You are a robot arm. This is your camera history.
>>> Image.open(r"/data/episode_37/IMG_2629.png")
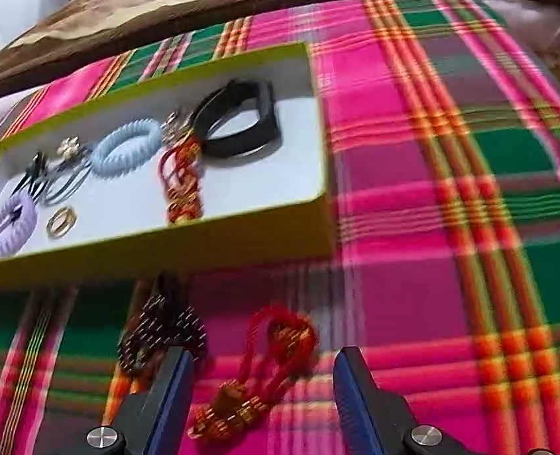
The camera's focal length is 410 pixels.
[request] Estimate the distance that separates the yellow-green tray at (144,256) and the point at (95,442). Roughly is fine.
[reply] 10 centimetres
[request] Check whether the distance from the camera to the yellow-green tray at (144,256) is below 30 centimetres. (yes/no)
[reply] yes
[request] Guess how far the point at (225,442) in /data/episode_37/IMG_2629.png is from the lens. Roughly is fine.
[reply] 13 centimetres
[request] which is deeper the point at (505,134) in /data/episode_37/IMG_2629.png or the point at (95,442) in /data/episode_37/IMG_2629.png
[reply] the point at (505,134) in /data/episode_37/IMG_2629.png
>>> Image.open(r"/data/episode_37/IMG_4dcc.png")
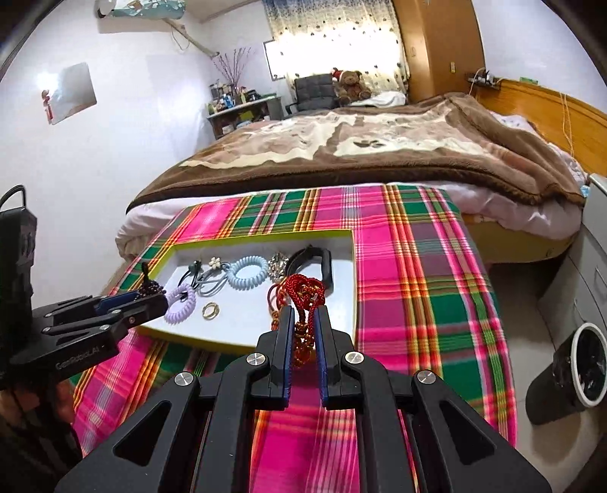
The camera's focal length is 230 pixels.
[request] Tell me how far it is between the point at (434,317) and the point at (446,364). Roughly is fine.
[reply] 5 centimetres
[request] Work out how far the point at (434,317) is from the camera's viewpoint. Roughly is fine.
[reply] 19 centimetres
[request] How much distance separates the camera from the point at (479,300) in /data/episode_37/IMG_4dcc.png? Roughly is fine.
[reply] 19 centimetres
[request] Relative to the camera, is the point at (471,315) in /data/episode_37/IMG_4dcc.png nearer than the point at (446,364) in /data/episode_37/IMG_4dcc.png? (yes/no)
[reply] no
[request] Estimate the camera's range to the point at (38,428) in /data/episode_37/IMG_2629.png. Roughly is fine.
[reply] 14 centimetres
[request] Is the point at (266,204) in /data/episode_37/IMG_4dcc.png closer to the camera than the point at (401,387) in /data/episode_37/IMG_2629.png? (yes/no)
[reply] no
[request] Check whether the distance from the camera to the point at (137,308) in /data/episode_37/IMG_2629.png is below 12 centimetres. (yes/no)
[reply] no
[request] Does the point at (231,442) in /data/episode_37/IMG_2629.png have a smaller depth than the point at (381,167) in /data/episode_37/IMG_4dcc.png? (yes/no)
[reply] yes
